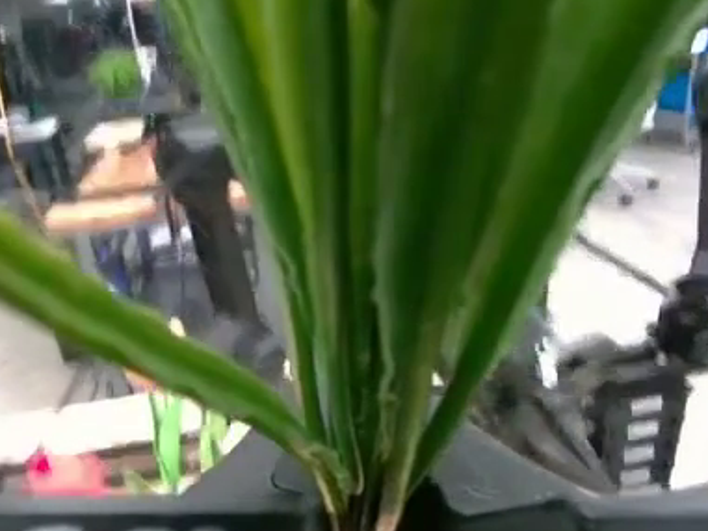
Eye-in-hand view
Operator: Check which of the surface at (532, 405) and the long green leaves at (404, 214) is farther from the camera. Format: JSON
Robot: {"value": "surface at (532, 405)"}
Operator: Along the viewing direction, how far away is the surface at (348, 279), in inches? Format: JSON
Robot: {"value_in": 2.7}
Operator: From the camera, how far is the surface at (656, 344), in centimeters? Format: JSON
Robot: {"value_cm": 89.7}
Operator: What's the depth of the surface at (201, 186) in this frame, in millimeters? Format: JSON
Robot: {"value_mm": 602}
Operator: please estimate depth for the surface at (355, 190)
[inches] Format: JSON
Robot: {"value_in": 2.5}
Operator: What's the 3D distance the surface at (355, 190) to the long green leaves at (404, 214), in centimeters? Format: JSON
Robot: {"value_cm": 0.6}
